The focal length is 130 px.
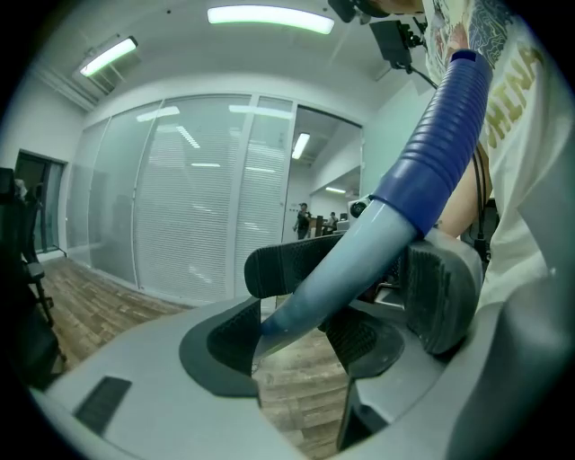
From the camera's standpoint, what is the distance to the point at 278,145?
129.4 cm

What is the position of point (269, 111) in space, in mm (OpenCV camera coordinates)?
(-253, -1323, 1233)

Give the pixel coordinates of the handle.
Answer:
[395, 211]

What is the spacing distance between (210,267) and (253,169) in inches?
43.79

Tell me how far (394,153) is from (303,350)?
1926 millimetres

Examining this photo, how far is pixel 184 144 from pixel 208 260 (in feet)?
4.298

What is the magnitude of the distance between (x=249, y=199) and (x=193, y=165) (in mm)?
714

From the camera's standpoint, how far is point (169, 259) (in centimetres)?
117.5

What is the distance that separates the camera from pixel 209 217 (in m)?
1.233

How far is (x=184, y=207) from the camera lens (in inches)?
46.20

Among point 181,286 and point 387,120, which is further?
point 181,286

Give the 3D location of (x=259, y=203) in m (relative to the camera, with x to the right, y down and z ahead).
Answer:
(-0.323, -0.256, 1.316)

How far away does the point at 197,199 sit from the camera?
1.194 meters

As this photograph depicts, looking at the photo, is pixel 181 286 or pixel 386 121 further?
pixel 181 286

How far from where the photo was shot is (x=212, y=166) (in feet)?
3.911

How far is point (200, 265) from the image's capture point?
1.252 meters

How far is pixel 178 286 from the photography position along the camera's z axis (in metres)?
1.215
